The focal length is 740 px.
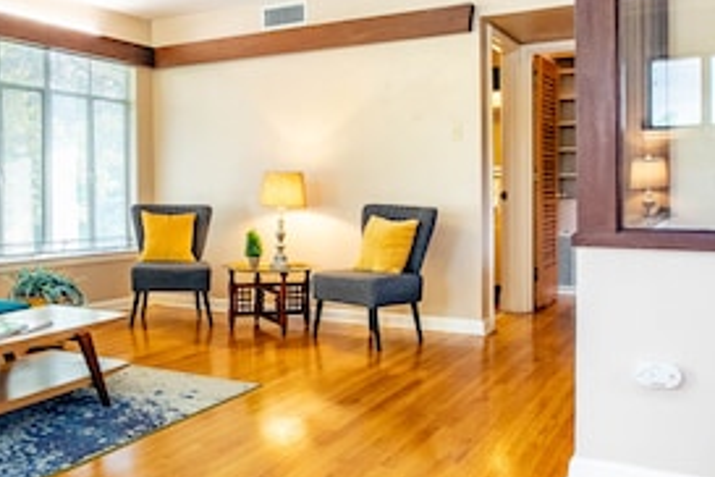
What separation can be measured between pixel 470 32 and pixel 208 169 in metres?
2.56

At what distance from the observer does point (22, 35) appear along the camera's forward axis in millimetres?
5302

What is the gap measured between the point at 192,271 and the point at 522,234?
299cm

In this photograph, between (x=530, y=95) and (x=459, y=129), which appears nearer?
(x=459, y=129)

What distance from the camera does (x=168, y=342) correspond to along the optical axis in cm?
522

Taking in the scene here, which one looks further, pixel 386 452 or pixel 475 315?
pixel 475 315

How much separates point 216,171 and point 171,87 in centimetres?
97

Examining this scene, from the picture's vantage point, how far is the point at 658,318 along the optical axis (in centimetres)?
286

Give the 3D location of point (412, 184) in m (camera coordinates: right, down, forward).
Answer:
(0.38, -0.43, 6.05)

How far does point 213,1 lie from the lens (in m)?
6.31

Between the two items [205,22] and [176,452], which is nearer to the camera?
[176,452]

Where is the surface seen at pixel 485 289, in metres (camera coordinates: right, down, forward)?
(0.89, 0.37, 5.92)

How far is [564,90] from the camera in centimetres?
845

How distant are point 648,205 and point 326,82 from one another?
373cm

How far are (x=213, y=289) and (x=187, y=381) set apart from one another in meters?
2.66

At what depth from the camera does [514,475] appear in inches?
120

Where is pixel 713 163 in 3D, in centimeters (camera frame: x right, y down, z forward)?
(126, -29, 308)

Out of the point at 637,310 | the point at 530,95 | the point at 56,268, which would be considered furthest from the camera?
the point at 530,95

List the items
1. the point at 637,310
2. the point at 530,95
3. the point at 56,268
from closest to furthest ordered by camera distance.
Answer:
the point at 637,310 < the point at 56,268 < the point at 530,95

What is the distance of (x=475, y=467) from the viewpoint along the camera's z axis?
3.10 m

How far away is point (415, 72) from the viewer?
5968 millimetres

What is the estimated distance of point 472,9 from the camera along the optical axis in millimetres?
5739

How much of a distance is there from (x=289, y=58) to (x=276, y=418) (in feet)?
12.2
